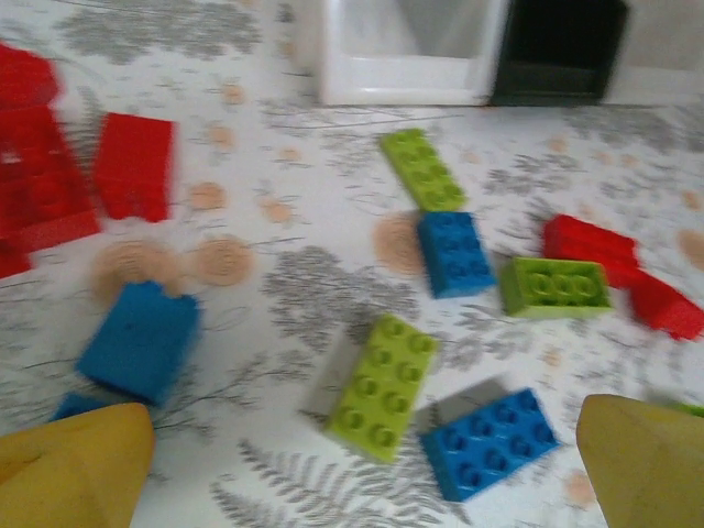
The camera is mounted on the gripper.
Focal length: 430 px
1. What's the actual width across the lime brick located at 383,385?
33mm.
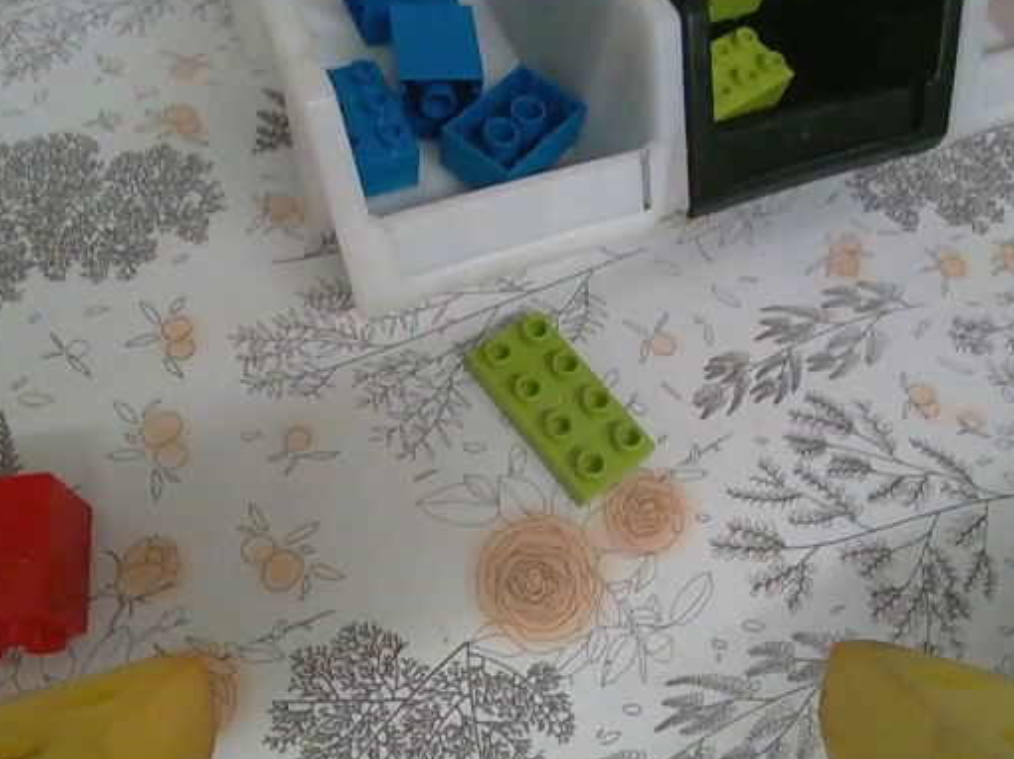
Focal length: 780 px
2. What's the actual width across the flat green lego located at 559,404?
33mm.
